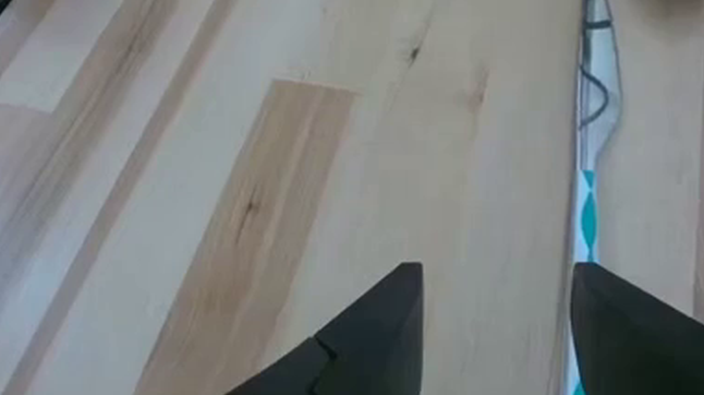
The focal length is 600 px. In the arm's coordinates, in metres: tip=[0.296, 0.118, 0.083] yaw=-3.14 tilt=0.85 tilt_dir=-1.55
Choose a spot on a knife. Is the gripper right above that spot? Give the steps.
Knife: pixel (590, 122)
Where the gripper would land: (479, 381)
Gap right in the image ≈ 0.046 m
Gap up in the image ≈ 0.097 m
Image right, in the arm's axes = (cos(yaw), sin(yaw)) = (cos(-3.14), sin(-3.14)) = (-1.000, -0.002)
Image up, in the arm's axes = (-sin(yaw), cos(yaw)) = (0.002, -1.000)
Move = gap right · image right + gap up · image up = 0.046 · (-1.000, -0.002) + 0.097 · (0.002, -1.000) = (-0.046, -0.097) m
Goal = tip + move = (0.296, 0.118) + (-0.046, -0.097) = (0.250, 0.021) m
Length of the move = √((-0.046)² + (-0.097)²) = 0.107 m
Lined up (within 0.02 m)? 0.107 ≥ 0.02, so no
